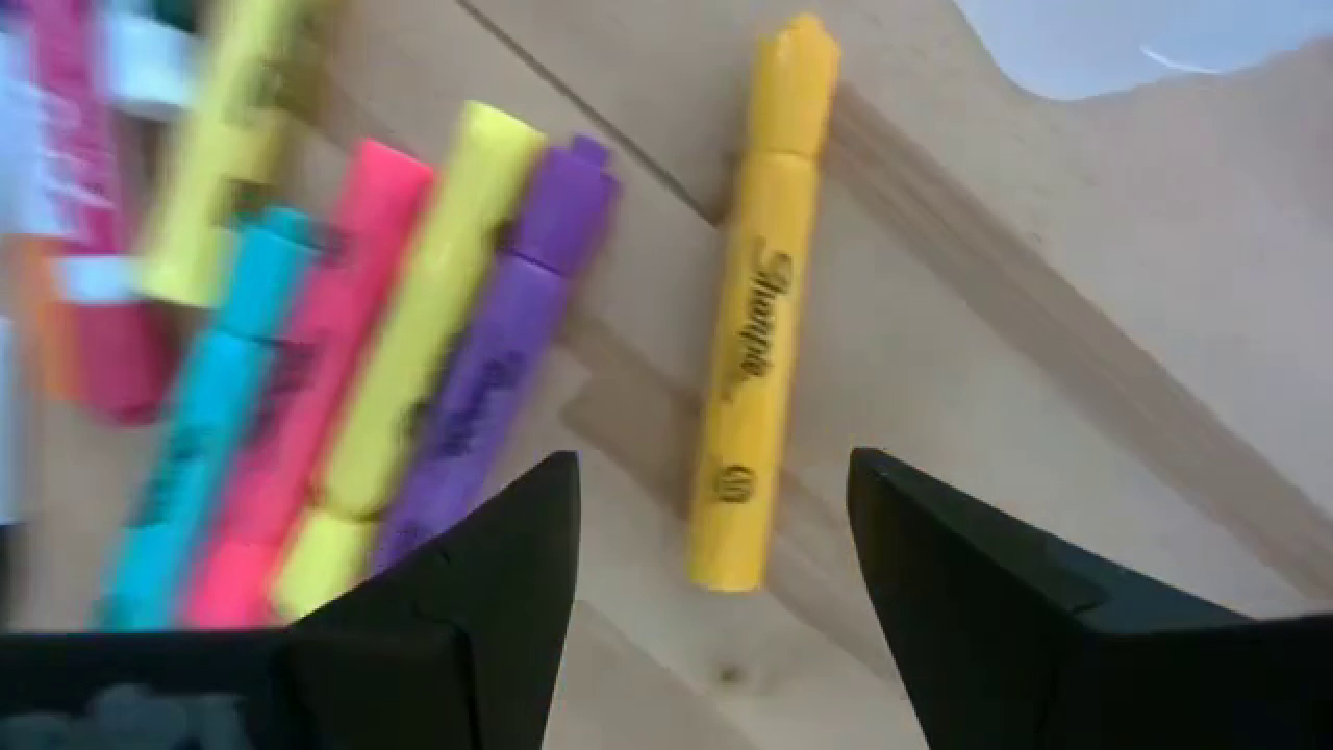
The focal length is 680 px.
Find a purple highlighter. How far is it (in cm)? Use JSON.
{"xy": [571, 188], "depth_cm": 14.1}
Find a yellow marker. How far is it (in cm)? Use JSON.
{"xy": [496, 144], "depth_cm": 14.0}
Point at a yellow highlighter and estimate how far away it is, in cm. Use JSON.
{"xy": [738, 465], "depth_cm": 14.3}
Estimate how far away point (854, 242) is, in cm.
15.4
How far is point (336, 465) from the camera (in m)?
0.15
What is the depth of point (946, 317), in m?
0.15
